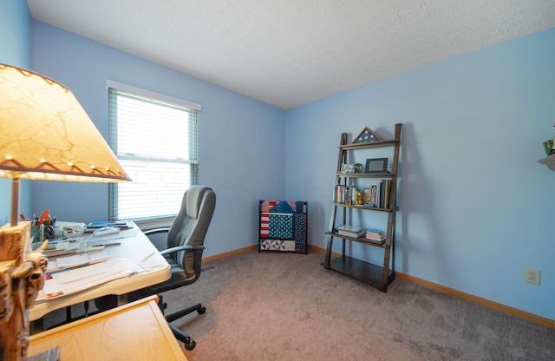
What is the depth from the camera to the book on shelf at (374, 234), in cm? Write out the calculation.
Edge pixels: (365, 233), (385, 234)
Actual span across the line of sight ~ 22.9 cm
Span in the image = sqrt((385 - 365)**2 + (234 - 233)**2) = 20 px
Focal length ~ 210 px
Distance from the camera = focal length * actual span / span in the image = 210 * 22.9 / 20 = 240.4 cm
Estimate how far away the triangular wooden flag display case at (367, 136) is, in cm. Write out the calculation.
Edge pixels: (351, 143), (383, 140)
Actual span across the line of sight ~ 40.4 cm
Span in the image = sqrt((383 - 351)**2 + (143 - 140)**2) = 32 px
Distance from the camera = focal length * actual span / span in the image = 210 * 40.4 / 32 = 265.1 cm
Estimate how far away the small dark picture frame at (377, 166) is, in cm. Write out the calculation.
Edge pixels: (365, 165), (387, 165)
Actual span across the line of sight ~ 27.6 cm
Span in the image = 387 - 365 = 22 px
Distance from the camera = focal length * actual span / span in the image = 210 * 27.6 / 22 = 263.5 cm
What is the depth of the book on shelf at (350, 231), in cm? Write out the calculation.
Edge pixels: (335, 229), (365, 233)
Actual span across the line of sight ~ 36.5 cm
Span in the image = sqrt((365 - 335)**2 + (233 - 229)**2) = 30 px
Distance from the camera = focal length * actual span / span in the image = 210 * 36.5 / 30 = 255.5 cm
